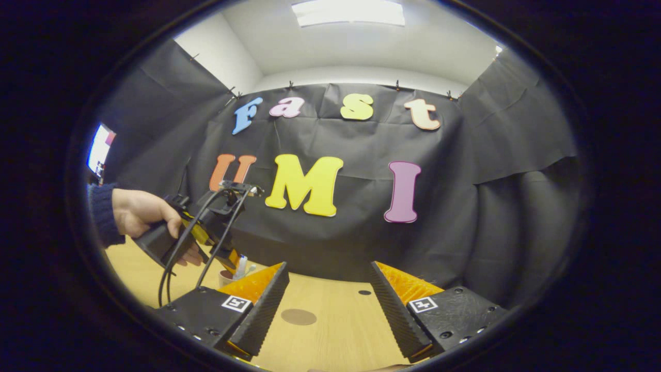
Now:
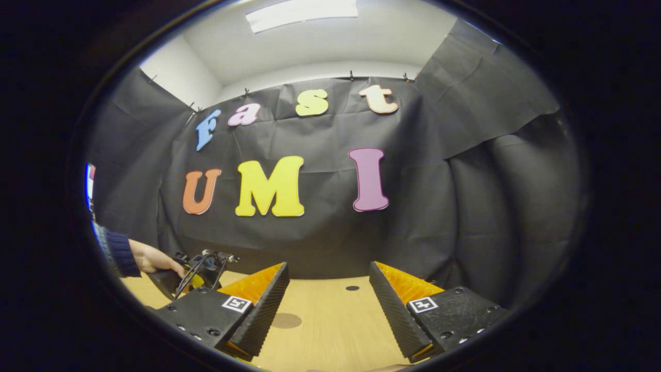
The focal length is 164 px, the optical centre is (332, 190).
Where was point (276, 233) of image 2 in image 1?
[303, 230]
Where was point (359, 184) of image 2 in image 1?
[393, 195]
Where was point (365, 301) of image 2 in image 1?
[375, 305]
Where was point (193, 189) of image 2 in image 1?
[224, 172]
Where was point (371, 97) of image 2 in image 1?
[415, 111]
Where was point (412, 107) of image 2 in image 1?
[453, 128]
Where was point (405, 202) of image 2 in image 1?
[430, 219]
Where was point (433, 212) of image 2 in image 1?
[454, 232]
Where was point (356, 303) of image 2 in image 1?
[367, 306]
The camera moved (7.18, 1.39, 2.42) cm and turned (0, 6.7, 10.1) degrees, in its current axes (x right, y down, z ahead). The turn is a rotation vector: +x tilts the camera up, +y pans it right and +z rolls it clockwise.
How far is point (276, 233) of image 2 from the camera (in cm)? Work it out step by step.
Match in image 1: (303, 230)
Lens distortion: too large to triangulate
Depth ≈ 69.0 cm
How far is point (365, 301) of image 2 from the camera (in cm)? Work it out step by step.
Match in image 1: (375, 305)
Lens distortion: too large to triangulate
Depth ≈ 42.8 cm
